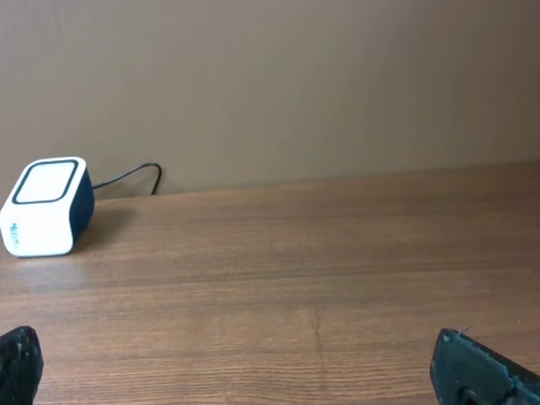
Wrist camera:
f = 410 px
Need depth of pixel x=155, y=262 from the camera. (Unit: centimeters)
45.7 cm
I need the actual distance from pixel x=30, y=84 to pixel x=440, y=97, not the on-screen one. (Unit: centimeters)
58.8 cm
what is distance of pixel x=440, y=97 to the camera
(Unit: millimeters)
605 mm
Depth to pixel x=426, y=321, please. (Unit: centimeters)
36.0 cm
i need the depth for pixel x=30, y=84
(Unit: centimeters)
54.7 cm
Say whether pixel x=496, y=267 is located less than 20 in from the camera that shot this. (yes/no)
yes
